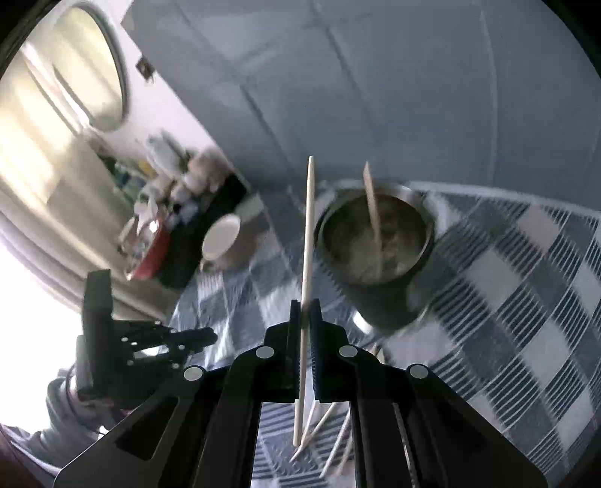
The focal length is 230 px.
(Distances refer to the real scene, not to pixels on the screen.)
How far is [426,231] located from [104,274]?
286mm

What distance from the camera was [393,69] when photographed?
0.717 ft

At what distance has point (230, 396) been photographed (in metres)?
0.057

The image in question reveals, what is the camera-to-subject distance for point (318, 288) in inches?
14.60

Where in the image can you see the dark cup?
[376,263]

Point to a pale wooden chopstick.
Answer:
(308, 225)

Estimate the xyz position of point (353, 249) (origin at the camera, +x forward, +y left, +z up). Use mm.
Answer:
(229, -54, 1)

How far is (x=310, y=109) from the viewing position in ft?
1.119

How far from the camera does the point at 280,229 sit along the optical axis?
49.0 cm

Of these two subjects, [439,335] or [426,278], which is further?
[426,278]

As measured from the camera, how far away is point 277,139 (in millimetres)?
435

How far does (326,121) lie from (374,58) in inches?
5.91

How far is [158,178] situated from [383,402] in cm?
84.9

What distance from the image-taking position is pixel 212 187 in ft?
1.924

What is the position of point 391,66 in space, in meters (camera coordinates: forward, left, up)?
(0.216, -0.121, 0.244)

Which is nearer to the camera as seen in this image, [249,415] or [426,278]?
[249,415]

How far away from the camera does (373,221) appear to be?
22.1 cm

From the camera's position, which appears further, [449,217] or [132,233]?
[132,233]

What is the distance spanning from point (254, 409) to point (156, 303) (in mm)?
1162
